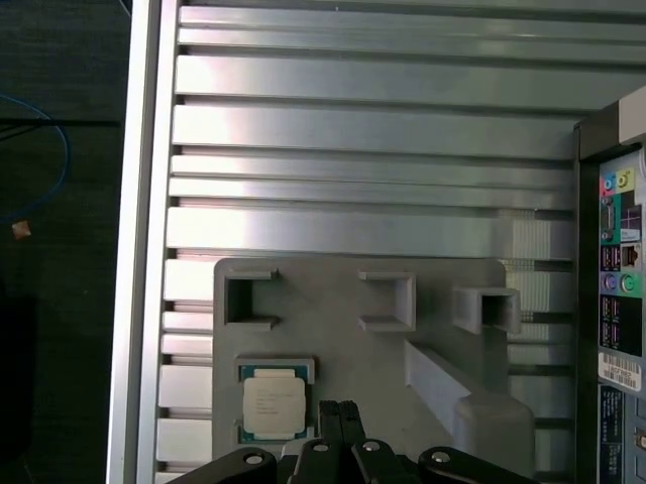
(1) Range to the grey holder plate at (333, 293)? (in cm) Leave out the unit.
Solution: 29.5
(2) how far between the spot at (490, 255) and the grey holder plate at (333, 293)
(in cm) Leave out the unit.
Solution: 12.3
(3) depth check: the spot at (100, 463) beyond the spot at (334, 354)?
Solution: yes
